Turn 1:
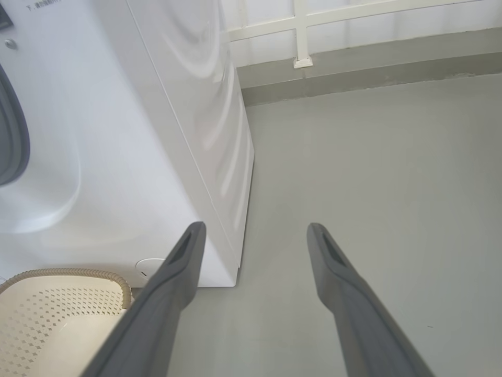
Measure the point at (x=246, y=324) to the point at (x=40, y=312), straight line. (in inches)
16.3 inches.
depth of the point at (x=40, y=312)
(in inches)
18.9 inches.
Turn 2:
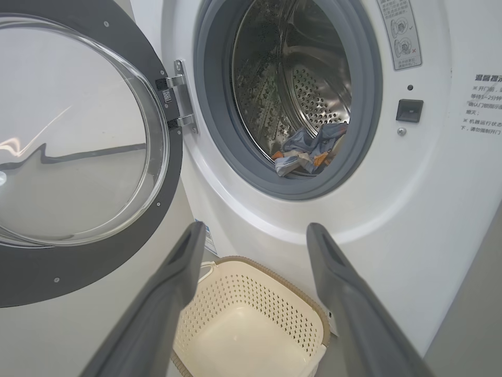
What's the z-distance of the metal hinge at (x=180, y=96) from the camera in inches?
20.7 inches.
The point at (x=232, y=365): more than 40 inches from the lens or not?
No.
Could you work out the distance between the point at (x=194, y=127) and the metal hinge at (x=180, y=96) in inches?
2.6 inches.
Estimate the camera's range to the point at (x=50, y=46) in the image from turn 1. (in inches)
8.0 inches.
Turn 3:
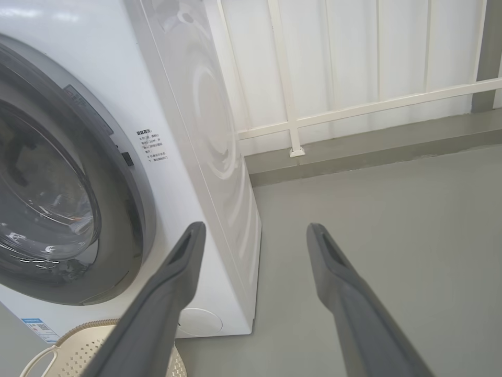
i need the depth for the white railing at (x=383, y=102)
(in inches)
50.2 inches.
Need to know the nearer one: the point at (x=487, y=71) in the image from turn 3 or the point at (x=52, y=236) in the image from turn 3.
The point at (x=52, y=236) in the image from turn 3.
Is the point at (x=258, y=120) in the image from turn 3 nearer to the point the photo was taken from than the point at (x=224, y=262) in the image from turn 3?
No.
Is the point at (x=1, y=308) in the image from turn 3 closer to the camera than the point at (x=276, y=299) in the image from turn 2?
No.
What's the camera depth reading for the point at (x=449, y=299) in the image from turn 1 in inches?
16.4 inches.
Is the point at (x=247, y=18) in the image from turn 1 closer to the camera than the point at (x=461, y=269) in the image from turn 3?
No.
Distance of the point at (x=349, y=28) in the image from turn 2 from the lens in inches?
11.0 inches.
